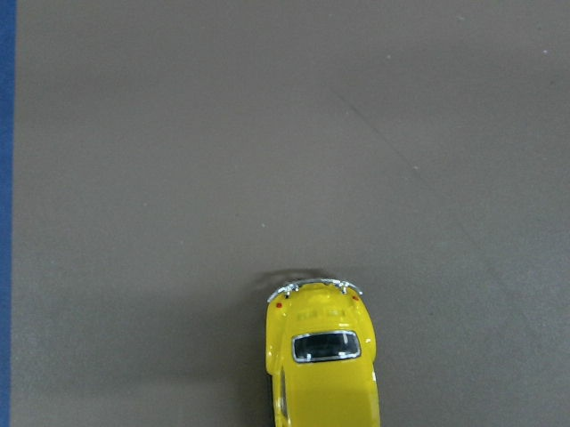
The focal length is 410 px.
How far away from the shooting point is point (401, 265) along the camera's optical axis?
0.635 ft

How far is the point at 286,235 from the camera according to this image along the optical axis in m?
0.192

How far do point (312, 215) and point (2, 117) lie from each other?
14.9 cm

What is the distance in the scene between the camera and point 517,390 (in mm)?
194

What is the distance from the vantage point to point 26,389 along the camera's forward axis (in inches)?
7.19

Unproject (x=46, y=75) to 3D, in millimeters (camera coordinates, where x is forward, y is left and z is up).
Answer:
(189, 110, 63)

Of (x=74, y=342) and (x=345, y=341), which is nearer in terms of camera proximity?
(x=345, y=341)

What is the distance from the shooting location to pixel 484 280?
195mm

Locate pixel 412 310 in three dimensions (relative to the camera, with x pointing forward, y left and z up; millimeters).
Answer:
(193, -60, -47)

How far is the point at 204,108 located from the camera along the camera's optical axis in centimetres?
19.2

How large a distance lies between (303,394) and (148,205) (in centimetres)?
10.6

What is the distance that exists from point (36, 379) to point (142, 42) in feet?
0.529

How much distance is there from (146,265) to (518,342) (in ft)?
0.585

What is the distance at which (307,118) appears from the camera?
0.194 meters

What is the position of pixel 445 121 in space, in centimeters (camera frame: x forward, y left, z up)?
(19.8, -7.7, 4.4)

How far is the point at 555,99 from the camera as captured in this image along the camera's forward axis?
0.659 feet

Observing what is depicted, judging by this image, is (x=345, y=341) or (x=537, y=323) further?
(x=537, y=323)

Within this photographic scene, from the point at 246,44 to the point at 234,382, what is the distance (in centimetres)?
15.8

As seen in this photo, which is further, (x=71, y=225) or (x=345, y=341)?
(x=71, y=225)

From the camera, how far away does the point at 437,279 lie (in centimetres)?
19.4

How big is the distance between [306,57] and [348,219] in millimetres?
80
